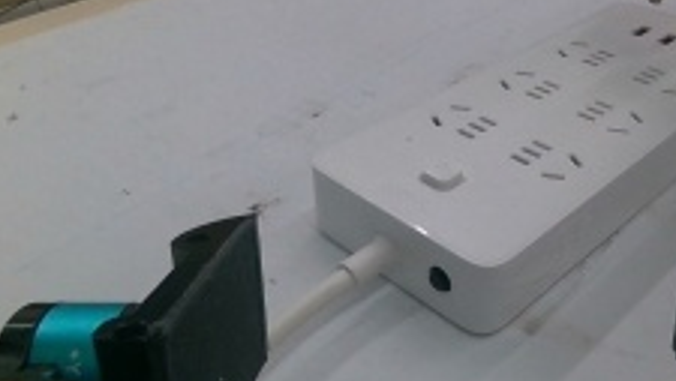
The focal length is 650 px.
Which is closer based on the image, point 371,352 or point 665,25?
point 371,352

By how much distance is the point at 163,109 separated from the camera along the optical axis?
13.36 inches

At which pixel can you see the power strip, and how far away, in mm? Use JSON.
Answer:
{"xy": [560, 154], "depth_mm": 227}

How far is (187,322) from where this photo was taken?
8.2 cm

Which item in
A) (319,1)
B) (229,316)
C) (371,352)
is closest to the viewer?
(229,316)

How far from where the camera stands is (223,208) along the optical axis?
0.27 metres

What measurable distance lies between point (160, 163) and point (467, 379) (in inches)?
6.82

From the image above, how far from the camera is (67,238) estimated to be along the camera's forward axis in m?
0.26

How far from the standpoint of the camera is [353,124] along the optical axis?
31.4cm

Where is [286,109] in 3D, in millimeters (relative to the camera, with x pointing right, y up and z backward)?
(-24, 39, -331)

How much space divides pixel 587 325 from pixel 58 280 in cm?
18.3

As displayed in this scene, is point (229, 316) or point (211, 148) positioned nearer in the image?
point (229, 316)

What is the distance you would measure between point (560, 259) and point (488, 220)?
0.104 ft

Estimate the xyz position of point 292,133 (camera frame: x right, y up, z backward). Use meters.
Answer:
(-0.020, 0.026, -0.311)

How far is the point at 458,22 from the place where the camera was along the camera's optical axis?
406 mm

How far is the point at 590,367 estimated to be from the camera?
0.610 feet

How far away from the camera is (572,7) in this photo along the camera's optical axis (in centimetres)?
41.7

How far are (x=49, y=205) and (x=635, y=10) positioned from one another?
291mm
